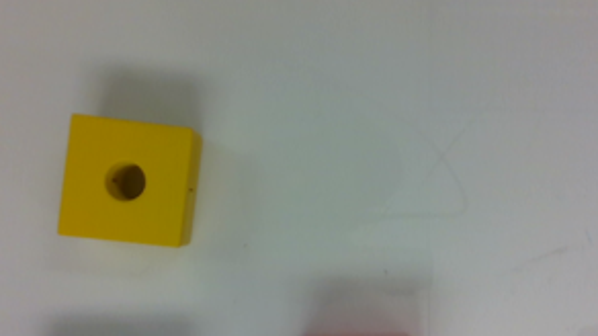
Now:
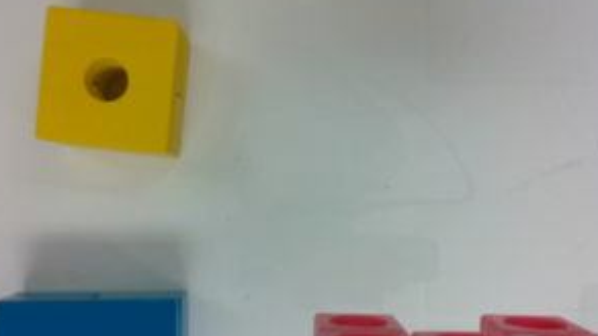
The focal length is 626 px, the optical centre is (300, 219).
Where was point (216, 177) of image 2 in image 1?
[223, 263]
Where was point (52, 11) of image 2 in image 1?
[76, 119]
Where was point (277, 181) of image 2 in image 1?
[281, 268]
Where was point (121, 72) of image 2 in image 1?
[139, 172]
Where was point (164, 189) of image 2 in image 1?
[175, 274]
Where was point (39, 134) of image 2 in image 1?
[61, 230]
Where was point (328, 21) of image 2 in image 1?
[331, 120]
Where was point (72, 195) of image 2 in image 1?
[89, 279]
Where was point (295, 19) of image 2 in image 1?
[301, 118]
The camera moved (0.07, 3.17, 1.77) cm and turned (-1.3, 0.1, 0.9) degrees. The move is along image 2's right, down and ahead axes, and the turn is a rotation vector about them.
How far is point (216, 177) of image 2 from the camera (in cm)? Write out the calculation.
In image 1: (223, 263)
Lens distortion: small
Without the rotation = (223, 263) rotated by (1.3, -0.1, -0.9) degrees = (223, 250)
Shift in y = 250 - 177 = 73 px
Pixels from centre = 250 - 219 = 31 px
Depth = (focal length × move down - pixels from centre × move ahead) / shift = (626 × 3.17 - 31 × 1.77) / 73 = (1984.42 - 54.87) / 73 = 1929.55 / 73 = 26.4 cm
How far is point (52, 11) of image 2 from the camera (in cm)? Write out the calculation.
In image 1: (76, 119)
Lens distortion: small
Without the rotation = (76, 119) rotated by (1.3, -0.1, -0.9) degrees = (72, 108)
Shift in y = 108 - 11 = 97 px
Pixels from centre = 108 - 219 = -111 px
Depth = (focal length × move down - pixels from centre × move ahead) / shift = (626 × 3.17 - (-111) × 1.77) / 97 = (1984.42 - (-196.47)) / 97 = 2180.89 / 97 = 22.5 cm
